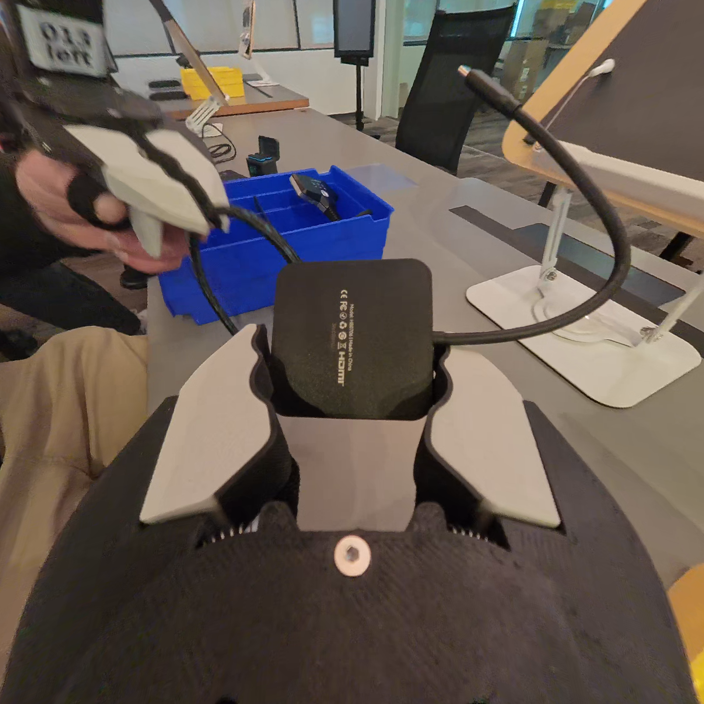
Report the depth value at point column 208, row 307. Point column 208, row 307 sits about 14.7 in away.
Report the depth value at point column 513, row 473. Point column 513, row 473 sits about 2.6 in away.
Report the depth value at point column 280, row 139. Point column 280, row 139 sits about 42.9 in away.
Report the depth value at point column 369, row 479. Point column 369, row 479 sits about 9.8 in away.
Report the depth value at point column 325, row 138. Point column 325, row 138 sits about 43.0 in away.
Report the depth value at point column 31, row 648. Point column 31, row 648 sits about 1.7 in away.
